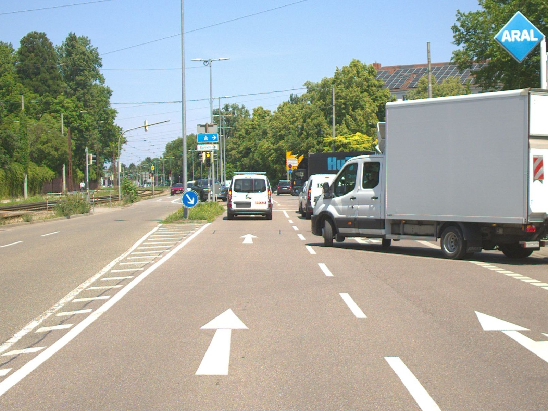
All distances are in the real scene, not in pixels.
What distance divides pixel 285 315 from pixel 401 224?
12701 millimetres

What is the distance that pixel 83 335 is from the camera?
1183 centimetres

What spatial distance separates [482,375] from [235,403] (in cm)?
240

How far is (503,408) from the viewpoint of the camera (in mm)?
8197

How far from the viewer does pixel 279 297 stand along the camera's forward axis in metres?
15.8

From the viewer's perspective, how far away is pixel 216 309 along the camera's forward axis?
14309 mm

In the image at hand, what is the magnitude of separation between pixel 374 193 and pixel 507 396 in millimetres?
17968

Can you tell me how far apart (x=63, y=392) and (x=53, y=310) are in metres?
5.72

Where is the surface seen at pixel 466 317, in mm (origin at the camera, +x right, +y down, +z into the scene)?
(2244, 1292, 13667)

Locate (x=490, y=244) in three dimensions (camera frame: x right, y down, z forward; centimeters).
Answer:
(437, 78, 2372)

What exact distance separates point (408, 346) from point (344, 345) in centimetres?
61

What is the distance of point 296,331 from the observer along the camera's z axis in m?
12.1

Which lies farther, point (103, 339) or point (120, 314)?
point (120, 314)

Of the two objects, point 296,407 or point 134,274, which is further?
point 134,274

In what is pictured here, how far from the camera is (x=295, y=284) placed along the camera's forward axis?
1783 centimetres

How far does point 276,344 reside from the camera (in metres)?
11.3

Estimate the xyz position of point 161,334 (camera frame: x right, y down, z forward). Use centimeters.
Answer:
(-115, 131, 1196)

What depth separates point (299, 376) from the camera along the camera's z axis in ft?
31.2

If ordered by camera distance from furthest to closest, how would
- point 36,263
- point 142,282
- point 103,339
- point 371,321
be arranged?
point 36,263 → point 142,282 → point 371,321 → point 103,339

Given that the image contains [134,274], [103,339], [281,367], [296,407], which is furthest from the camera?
[134,274]

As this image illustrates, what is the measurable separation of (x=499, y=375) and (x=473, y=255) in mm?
14522

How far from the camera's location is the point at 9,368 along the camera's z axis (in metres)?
9.74
